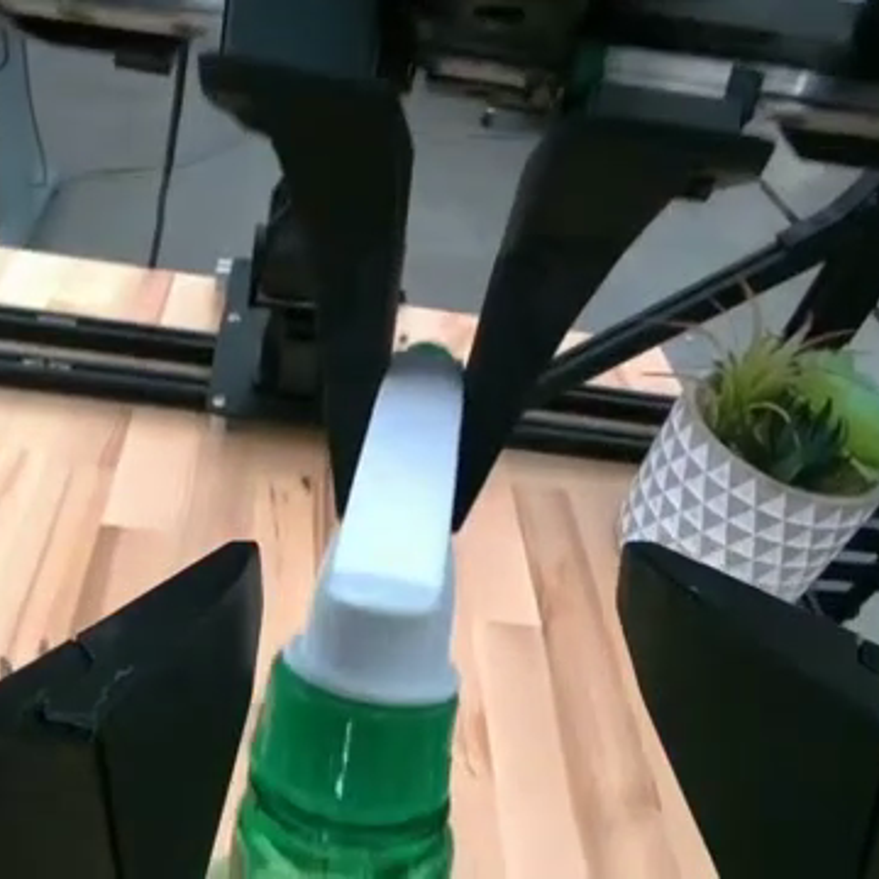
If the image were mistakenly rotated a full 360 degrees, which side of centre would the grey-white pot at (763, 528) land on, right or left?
Right.

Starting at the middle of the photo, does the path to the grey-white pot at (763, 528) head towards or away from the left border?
Away from.

